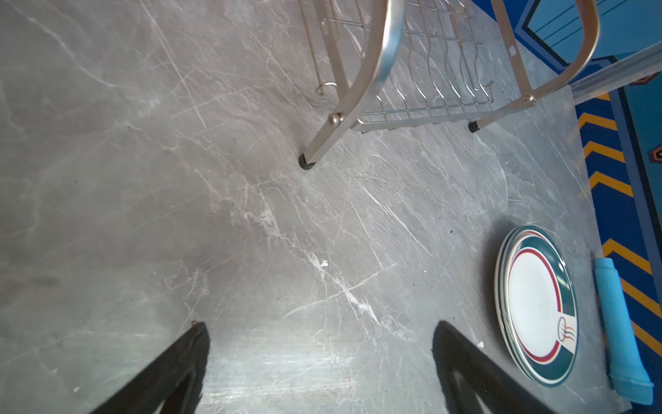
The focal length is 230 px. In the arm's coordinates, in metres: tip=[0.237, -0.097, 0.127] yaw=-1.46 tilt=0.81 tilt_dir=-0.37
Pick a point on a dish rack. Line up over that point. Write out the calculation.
Dish rack: pixel (410, 58)
Going straight down, the gripper lands at: (259, 298)
Error right in the picture ≈ 0.199 m
Error up in the picture ≈ 0.301 m
Picture right, in the arm's axes = (cos(yaw), sin(yaw)) = (cos(-1.46), sin(-1.46)) = (0.111, -0.994)
Picture up, in the arm's axes = (-sin(yaw), cos(yaw)) = (0.994, 0.111)
Move = error right × picture right + error up × picture up = 0.199 × (0.111, -0.994) + 0.301 × (0.994, 0.111) = (0.321, -0.164) m
New position = tip + move = (0.237, -0.097) + (0.321, -0.164) = (0.558, -0.261) m
Length of the move = √(0.321² + (-0.164)²) = 0.360 m
Lined up before the move (within 0.02 m)? 0.360 ≥ 0.02, so no
